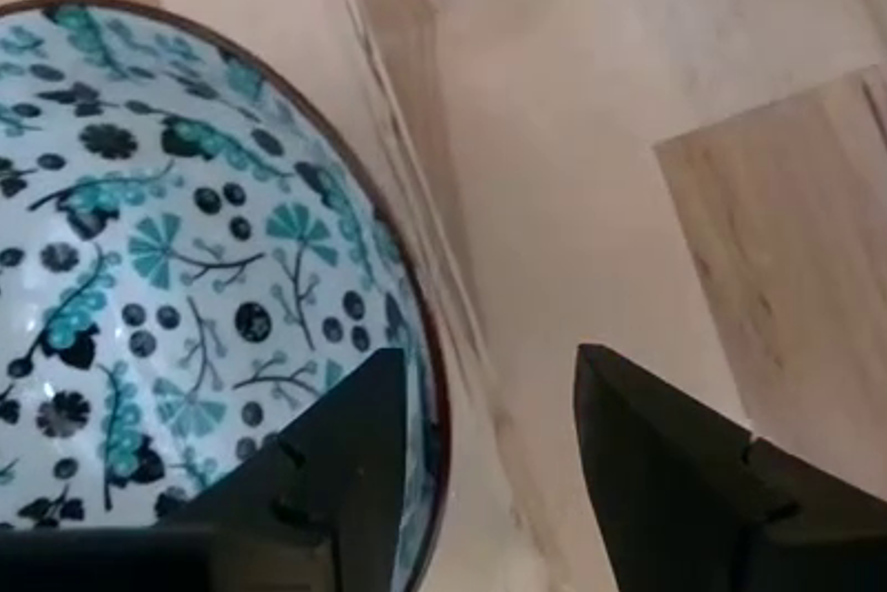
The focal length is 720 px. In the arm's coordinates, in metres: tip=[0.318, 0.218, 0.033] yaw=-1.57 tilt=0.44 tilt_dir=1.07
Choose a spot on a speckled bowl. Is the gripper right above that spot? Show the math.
Speckled bowl: pixel (118, 273)
Spot straight below the gripper: (556, 316)
Offset right in the image ≈ -0.089 m
Offset up in the image ≈ 0.006 m
Image right, in the arm's axes = (cos(yaw), sin(yaw)) = (cos(-1.57), sin(-1.57)) = (0.001, -1.000)
Image up, in the arm's axes = (-sin(yaw), cos(yaw)) = (1.000, 0.001)
Move = offset right · image right + offset up · image up = -0.089 · (0.001, -1.000) + 0.006 · (1.000, 0.001) = (0.006, 0.089) m
Target = tip + move = (0.318, 0.218) + (0.006, 0.089) = (0.324, 0.307) m
Distance to move = √(0.006² + 0.089²) = 0.089 m
Lined up (within 0.02 m)? 0.089 ≥ 0.02, so no
